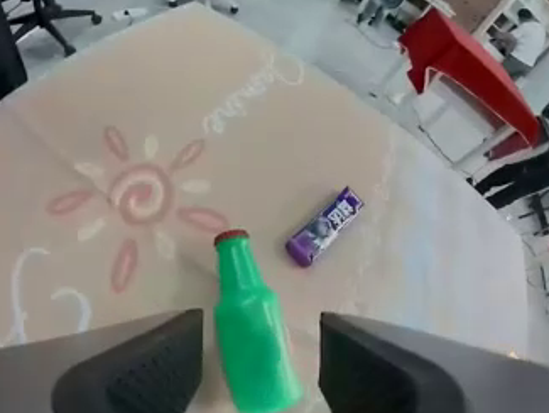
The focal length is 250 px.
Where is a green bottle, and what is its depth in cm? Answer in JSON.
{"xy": [254, 341], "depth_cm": 10.8}
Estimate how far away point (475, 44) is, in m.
1.075
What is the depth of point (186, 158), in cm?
17.9
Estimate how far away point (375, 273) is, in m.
0.182
